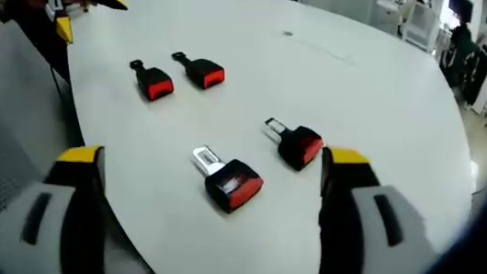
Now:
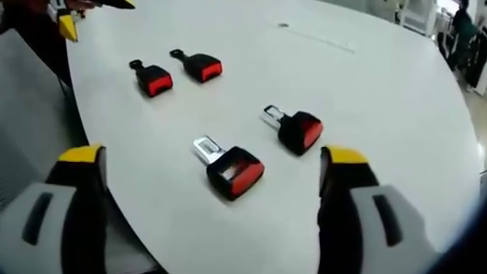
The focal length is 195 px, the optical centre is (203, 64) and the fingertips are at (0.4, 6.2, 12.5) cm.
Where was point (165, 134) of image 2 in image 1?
[164, 141]
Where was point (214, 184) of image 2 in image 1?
[212, 196]
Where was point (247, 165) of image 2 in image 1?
[246, 178]
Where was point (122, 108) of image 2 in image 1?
[121, 110]
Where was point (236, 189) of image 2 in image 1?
[234, 203]
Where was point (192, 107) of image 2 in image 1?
[192, 114]
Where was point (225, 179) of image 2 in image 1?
[224, 192]
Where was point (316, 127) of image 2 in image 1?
[316, 143]
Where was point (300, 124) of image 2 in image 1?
[301, 139]
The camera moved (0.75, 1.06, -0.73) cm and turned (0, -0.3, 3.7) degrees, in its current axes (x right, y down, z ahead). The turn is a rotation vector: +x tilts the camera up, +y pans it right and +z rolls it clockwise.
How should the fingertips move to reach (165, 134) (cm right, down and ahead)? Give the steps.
Same point in image 1: (164, 141)
Lens distortion: small
With the camera's turn undone = (164, 141) rotated by (0, 0.3, -3.7) degrees = (170, 143)
Disparity in y = 143 - 134 = 9 px, too small to triangulate
Depth: about 25.3 cm
Right of the camera: about -5.2 cm
Down from the camera: about 9.7 cm
From the fingertips = (right, down, depth) - fingertips = (-5.2, 9.7, 25.3) - (0.4, 6.2, 12.5) = (-5.6, 3.5, 12.8) cm
Would closing now pinch that exact spot? no
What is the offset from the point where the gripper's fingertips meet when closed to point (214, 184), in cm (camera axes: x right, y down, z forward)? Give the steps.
Same point in image 1: (212, 196)
Lens distortion: too large to triangulate
Depth: about 17.9 cm
Right of the camera: about 1.2 cm
Down from the camera: about 12.8 cm
From the fingertips = (right, down, depth) - fingertips = (1.2, 12.8, 17.9) - (0.4, 6.2, 12.5) = (0.8, 6.6, 5.4) cm
Would closing now pinch that exact spot? no
